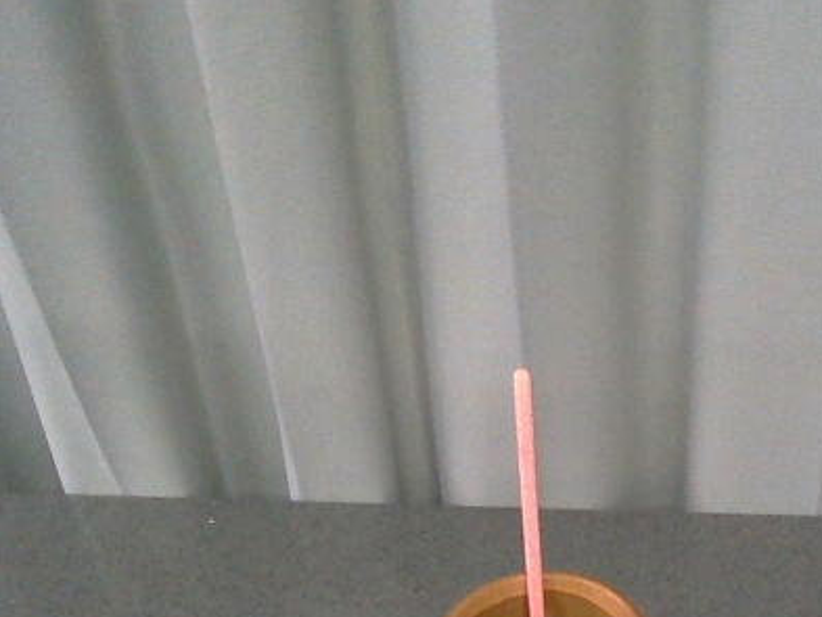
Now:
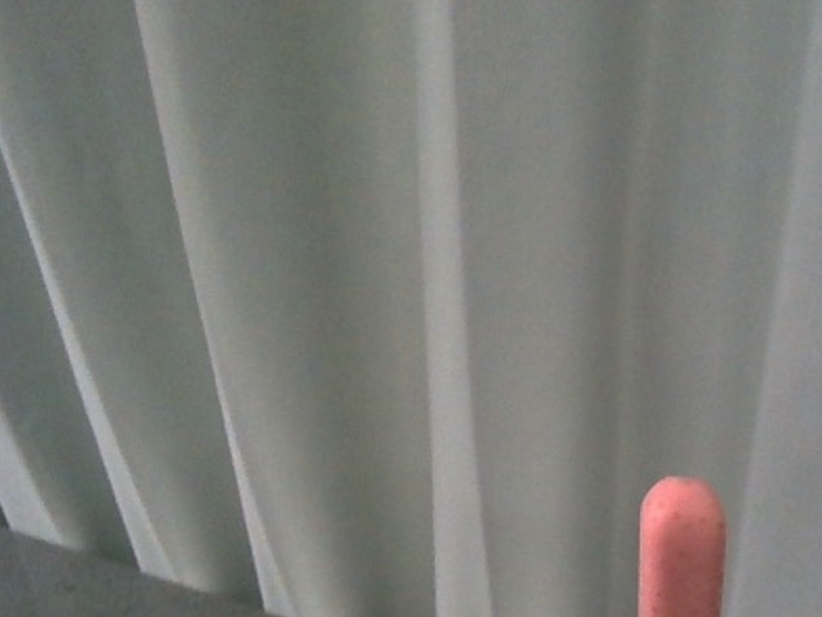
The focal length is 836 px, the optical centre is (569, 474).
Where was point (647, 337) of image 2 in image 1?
[159, 158]
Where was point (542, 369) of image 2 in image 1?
[60, 180]
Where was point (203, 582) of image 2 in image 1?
out of view
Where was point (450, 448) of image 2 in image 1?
[3, 266]
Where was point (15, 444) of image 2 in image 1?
out of view
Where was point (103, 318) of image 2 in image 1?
out of view
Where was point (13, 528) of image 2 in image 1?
out of view
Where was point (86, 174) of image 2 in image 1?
out of view
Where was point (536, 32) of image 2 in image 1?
out of view
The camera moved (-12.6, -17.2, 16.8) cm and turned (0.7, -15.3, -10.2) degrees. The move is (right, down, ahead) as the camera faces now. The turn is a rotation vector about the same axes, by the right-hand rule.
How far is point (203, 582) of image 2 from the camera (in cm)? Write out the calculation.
Same point in image 1: out of view, so can't triangulate
Depth by eye ≈ 67.2 cm
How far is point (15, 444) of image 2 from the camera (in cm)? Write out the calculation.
Same point in image 1: out of view, so can't triangulate
Depth by eye ≈ 66.1 cm
